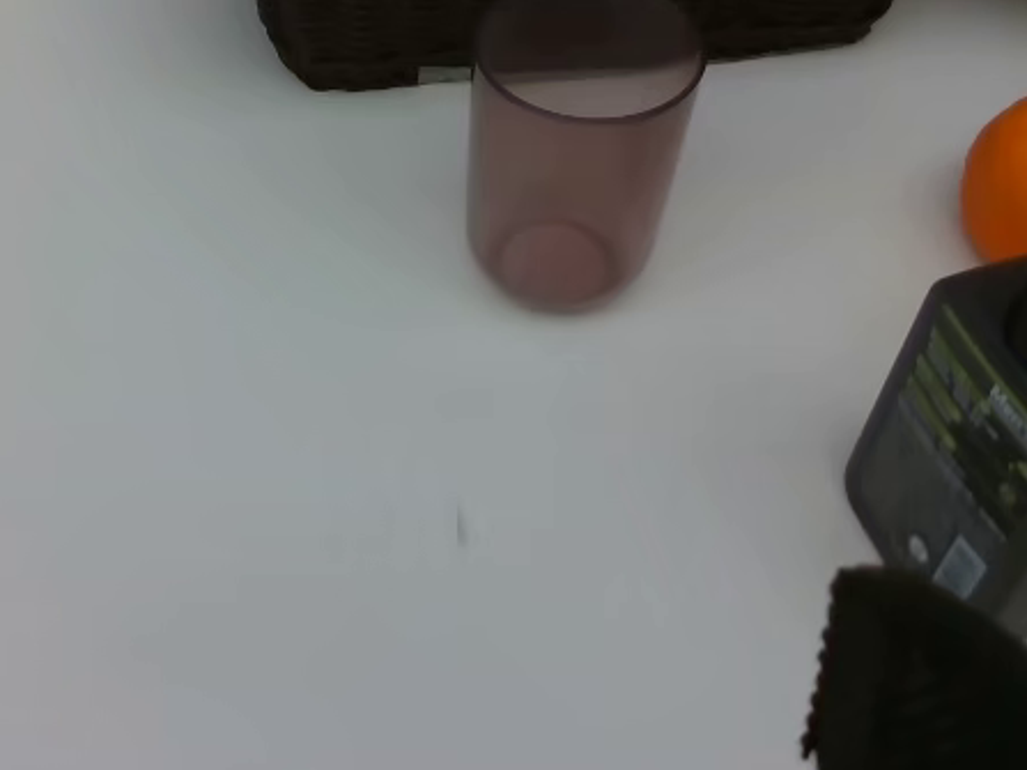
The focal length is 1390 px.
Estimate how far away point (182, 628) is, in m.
0.409
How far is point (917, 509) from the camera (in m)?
0.390
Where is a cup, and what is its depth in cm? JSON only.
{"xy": [584, 139], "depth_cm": 40.6}
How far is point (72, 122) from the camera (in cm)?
55.3
